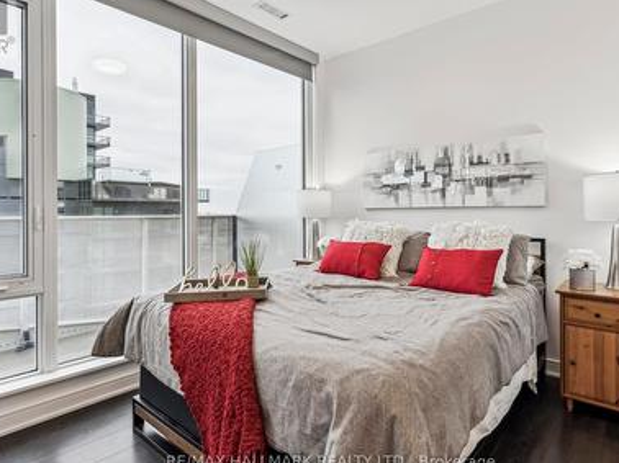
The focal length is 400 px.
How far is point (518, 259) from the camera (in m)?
2.738
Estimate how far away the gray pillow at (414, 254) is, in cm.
324.6
